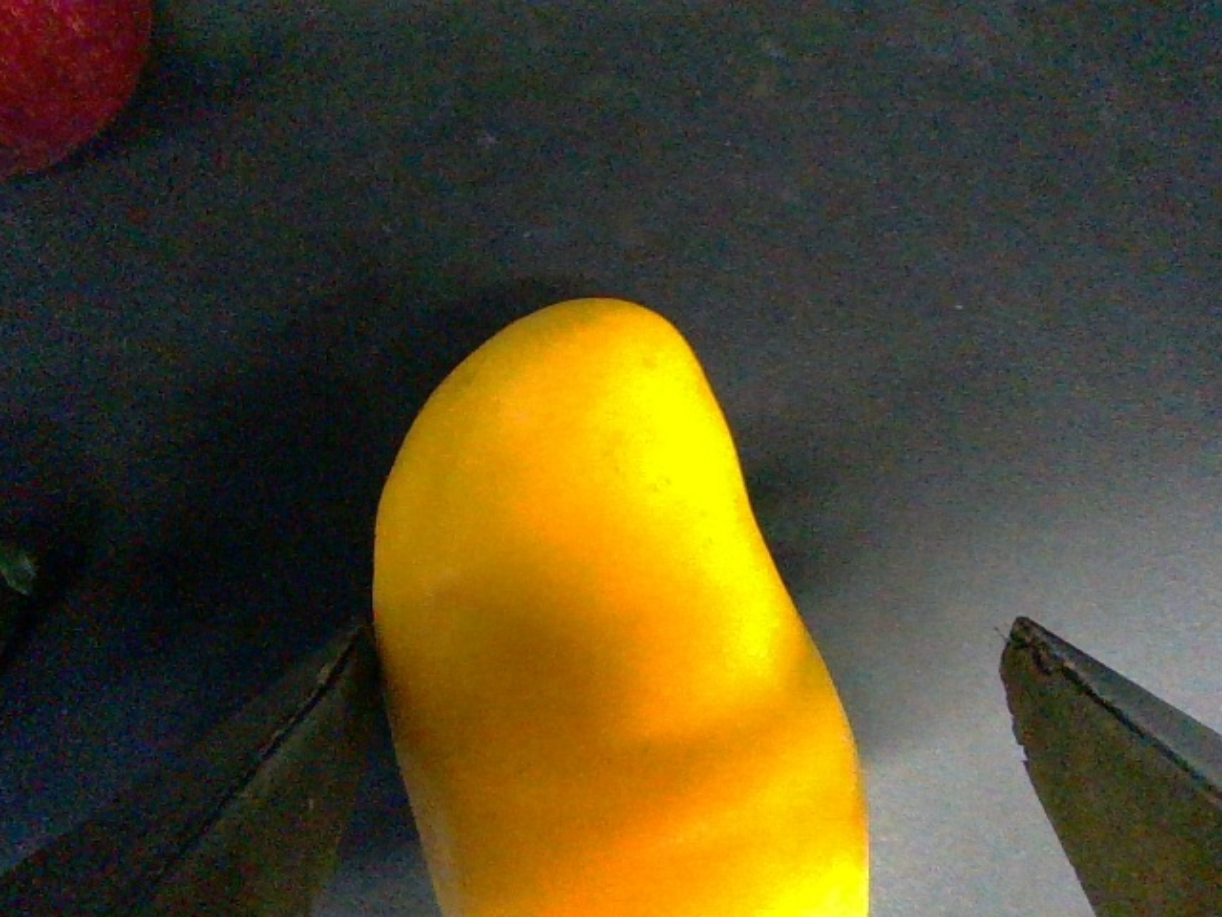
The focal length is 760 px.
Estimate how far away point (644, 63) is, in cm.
15.4
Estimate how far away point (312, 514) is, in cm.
14.0
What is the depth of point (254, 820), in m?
0.07
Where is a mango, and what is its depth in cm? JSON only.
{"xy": [590, 631], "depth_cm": 8.5}
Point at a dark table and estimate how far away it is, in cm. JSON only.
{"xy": [957, 289], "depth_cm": 15.3}
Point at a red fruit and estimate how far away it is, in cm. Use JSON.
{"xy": [56, 56], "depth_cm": 12.3}
